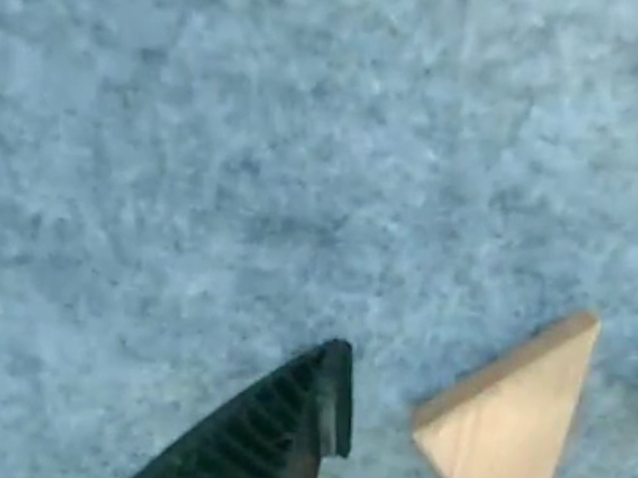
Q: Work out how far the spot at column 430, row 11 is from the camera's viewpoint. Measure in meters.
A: The distance between the lens and the spot at column 430, row 11 is 0.103 meters.
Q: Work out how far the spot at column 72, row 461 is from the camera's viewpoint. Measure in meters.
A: The distance between the lens and the spot at column 72, row 461 is 0.131 meters.
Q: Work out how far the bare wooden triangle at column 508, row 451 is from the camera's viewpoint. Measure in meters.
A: The distance between the lens and the bare wooden triangle at column 508, row 451 is 0.111 meters.
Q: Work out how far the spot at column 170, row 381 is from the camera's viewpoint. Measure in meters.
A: The distance between the lens and the spot at column 170, row 381 is 0.124 meters.
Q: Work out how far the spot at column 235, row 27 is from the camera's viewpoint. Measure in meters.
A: The distance between the lens and the spot at column 235, row 27 is 0.106 meters.
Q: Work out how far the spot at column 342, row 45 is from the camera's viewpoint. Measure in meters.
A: The distance between the lens and the spot at column 342, row 45 is 0.106 meters.
